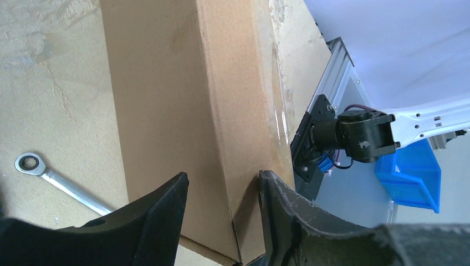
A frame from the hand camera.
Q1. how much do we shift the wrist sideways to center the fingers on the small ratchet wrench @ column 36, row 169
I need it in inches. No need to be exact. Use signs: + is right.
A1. -7

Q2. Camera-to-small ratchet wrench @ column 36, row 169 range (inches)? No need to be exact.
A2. 8

